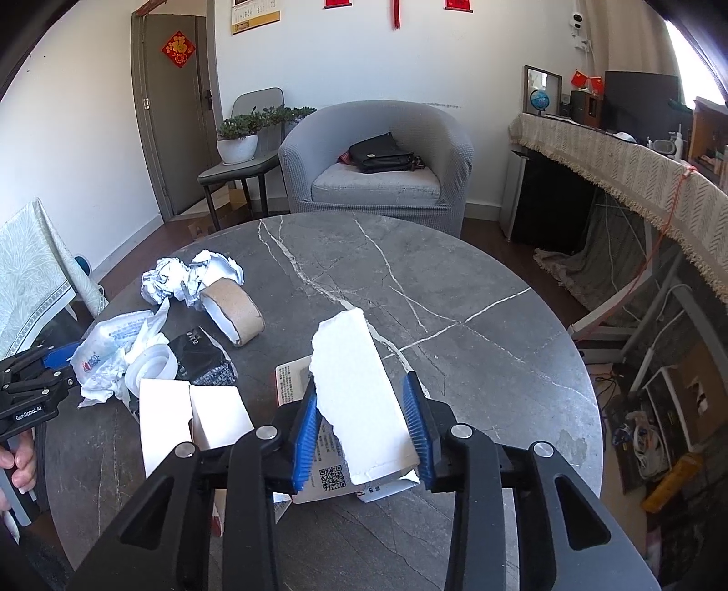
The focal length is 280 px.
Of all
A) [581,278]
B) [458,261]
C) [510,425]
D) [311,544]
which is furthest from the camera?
[581,278]

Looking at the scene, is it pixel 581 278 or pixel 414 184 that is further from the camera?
pixel 581 278

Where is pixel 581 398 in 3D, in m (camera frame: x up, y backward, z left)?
(-0.062, -0.139, -0.148)

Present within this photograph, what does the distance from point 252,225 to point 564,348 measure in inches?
14.99

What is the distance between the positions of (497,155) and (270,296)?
156.1 cm

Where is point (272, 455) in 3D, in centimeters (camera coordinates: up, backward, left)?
(-4.2, -6.8, 2.5)

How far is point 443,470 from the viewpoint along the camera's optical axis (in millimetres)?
63

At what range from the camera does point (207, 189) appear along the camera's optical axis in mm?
1209

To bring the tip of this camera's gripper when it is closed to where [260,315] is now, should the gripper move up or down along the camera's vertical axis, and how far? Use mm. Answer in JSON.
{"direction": "up", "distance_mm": 31}

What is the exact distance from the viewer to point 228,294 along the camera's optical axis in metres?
0.172

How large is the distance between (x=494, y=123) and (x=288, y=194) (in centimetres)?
114.8

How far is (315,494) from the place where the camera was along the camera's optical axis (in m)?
0.097

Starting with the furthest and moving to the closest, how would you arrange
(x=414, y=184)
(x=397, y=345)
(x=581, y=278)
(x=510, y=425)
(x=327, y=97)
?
(x=327, y=97), (x=581, y=278), (x=414, y=184), (x=397, y=345), (x=510, y=425)

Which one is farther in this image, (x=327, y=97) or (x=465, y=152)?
(x=327, y=97)

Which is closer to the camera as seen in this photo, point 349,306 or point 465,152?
point 349,306

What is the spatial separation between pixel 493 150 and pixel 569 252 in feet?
2.329

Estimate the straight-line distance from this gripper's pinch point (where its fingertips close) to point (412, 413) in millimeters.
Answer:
40

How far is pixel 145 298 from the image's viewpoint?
21.9 centimetres

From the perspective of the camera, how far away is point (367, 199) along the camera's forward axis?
96.0cm

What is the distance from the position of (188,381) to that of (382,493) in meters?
0.114

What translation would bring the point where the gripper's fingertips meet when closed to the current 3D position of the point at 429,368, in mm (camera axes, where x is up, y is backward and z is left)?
(-3, -42, -41)

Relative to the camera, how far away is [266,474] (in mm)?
61

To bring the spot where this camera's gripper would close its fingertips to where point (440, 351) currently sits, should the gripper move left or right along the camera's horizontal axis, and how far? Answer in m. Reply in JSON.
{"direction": "right", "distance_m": 0.050}

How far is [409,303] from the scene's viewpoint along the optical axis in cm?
21.8

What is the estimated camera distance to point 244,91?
1180mm

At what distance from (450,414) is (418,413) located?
11 mm

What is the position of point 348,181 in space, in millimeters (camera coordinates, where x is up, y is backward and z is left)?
(464, -961, 56)
